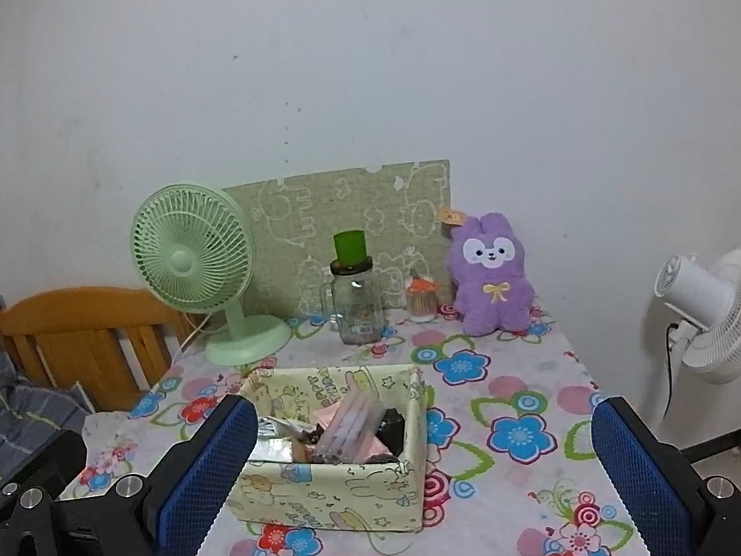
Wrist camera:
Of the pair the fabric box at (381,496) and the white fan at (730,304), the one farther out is the white fan.
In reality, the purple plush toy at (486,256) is 12 centimetres wide.
